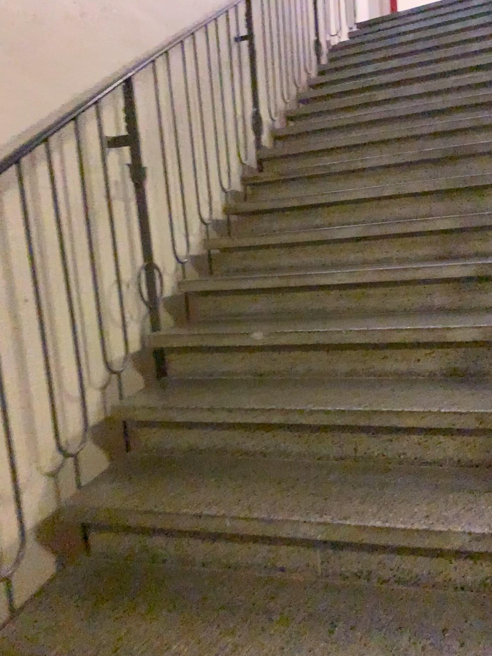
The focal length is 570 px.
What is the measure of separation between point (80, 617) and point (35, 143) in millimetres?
1282

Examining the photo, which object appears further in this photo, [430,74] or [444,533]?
[430,74]

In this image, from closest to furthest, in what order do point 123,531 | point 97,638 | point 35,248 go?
point 97,638 < point 123,531 < point 35,248

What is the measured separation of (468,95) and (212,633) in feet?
10.6

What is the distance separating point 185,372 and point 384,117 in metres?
2.25

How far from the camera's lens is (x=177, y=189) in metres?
2.56

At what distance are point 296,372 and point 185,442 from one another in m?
0.42

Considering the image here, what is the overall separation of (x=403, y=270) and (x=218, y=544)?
1.17m

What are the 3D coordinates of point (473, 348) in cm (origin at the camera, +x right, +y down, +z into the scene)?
(70, 6, 177)

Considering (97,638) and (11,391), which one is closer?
(97,638)

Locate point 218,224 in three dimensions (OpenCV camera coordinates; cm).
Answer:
(-14, -51, 282)

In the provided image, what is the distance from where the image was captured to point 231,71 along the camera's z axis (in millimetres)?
3198

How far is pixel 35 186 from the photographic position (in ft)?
5.54

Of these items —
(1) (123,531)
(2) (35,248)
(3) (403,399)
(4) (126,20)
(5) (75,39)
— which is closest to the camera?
(1) (123,531)

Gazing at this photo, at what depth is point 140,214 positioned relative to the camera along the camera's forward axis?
2.29 meters

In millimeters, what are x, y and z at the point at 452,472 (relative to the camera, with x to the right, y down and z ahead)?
(521, 364, 1452)

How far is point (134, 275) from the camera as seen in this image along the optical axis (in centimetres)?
224

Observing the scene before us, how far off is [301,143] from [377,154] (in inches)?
22.9

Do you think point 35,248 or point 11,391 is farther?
point 35,248

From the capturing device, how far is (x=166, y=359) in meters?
2.08

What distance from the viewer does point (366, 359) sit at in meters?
1.86

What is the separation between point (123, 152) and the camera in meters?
2.17

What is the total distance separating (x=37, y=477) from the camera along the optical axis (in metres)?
1.66
